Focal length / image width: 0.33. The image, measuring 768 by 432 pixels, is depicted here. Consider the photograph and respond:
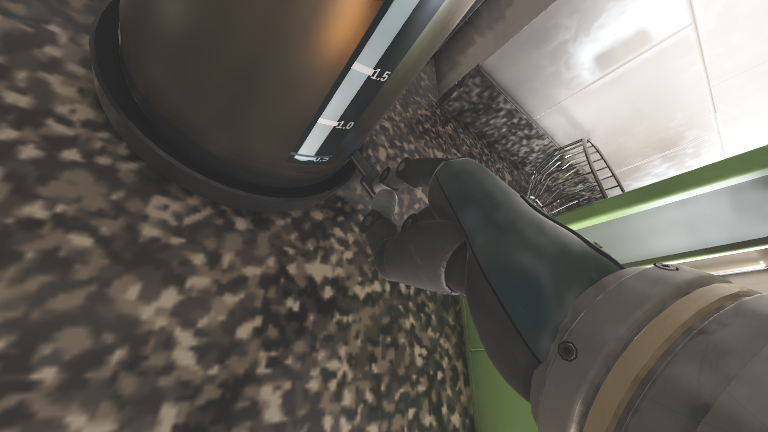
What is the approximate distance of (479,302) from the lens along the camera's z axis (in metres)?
0.081

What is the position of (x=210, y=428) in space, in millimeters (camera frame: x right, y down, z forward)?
(-87, 106, 136)

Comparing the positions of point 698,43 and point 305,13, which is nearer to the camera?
point 305,13

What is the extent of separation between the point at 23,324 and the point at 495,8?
21.65 inches

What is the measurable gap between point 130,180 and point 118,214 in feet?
0.068

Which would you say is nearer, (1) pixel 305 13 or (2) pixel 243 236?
(1) pixel 305 13

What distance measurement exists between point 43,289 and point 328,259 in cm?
14.0

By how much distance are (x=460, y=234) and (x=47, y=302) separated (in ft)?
0.582

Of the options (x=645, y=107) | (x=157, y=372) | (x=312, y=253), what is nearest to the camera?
(x=157, y=372)

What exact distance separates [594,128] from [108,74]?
2.106 ft

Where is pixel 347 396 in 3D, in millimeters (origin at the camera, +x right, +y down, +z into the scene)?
(-25, 122, 183)

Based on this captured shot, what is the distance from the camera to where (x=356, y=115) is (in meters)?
0.145

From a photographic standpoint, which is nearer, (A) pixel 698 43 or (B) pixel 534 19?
(B) pixel 534 19

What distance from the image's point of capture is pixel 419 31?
112mm

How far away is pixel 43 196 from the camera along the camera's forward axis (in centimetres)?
12.9

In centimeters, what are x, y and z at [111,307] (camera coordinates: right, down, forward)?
(-13.0, 4.4, 13.0)

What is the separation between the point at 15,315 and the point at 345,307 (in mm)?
157

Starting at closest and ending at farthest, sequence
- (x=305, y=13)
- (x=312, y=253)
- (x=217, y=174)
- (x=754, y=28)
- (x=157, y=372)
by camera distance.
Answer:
(x=305, y=13)
(x=157, y=372)
(x=217, y=174)
(x=312, y=253)
(x=754, y=28)

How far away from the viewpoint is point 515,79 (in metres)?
0.410

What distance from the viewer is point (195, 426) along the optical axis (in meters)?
0.133

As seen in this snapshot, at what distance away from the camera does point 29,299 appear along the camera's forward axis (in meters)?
0.115

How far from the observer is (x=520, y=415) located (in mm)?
217

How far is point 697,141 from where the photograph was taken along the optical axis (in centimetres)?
52.5
